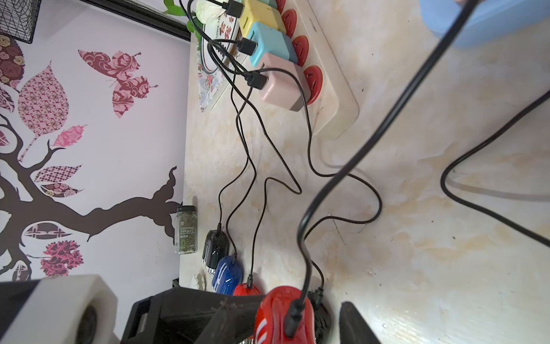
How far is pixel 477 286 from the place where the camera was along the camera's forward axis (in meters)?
0.151

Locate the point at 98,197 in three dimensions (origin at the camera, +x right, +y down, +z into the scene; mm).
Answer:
(-470, 64, 682)

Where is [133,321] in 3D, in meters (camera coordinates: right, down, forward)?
(-0.092, 0.091, 0.163)

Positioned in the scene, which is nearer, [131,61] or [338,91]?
[338,91]

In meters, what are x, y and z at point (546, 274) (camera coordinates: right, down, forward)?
(0.149, 0.052, 0.126)

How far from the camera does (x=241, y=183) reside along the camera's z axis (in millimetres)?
432

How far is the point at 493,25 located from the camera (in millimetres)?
139

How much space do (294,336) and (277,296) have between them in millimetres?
22

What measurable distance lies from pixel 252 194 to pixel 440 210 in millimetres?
273

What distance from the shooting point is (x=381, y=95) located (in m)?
0.218

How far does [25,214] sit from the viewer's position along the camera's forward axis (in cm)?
60.4

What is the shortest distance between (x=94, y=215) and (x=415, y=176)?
771mm

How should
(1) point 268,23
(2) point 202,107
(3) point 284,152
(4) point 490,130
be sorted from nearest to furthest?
(4) point 490,130 → (1) point 268,23 → (3) point 284,152 → (2) point 202,107

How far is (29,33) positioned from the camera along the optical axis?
602 millimetres

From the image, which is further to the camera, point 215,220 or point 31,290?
point 215,220

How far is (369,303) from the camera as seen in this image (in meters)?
0.213

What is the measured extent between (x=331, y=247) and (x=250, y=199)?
17.9 cm

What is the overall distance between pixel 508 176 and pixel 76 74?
875 mm

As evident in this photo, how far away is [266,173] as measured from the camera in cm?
37.0

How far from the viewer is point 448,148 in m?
0.170

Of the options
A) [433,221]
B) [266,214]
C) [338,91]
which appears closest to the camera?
[433,221]

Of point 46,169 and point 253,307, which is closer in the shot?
point 253,307
